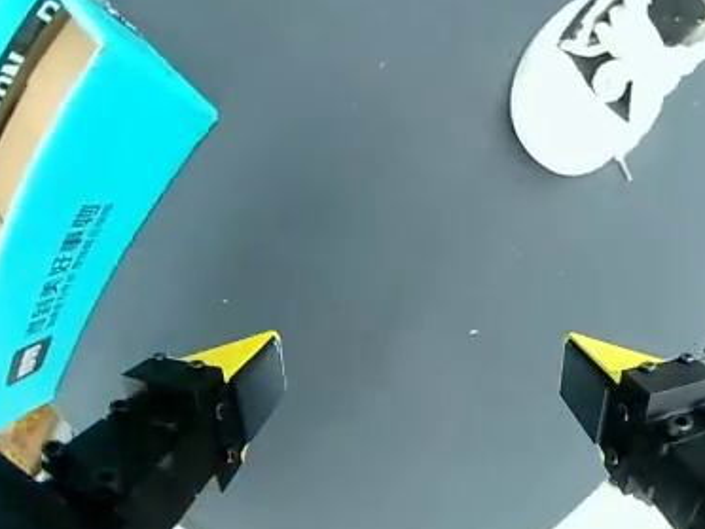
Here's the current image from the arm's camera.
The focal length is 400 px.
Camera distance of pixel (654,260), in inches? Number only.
10.4
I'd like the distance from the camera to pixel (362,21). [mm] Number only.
250
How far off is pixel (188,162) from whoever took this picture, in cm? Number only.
27.4
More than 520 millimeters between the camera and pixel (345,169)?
No
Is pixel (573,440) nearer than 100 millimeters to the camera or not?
No
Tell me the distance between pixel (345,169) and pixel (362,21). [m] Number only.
0.110
